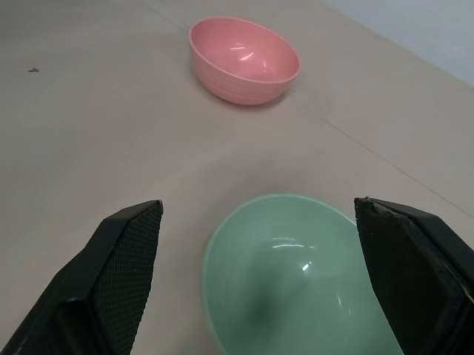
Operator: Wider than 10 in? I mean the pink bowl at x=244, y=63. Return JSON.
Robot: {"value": false}
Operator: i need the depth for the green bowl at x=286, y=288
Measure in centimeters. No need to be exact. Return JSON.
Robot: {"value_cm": 22}
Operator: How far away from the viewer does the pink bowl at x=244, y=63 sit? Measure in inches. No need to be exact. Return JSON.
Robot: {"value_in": 15}
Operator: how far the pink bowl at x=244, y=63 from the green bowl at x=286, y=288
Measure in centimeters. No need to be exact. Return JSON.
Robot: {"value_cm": 28}
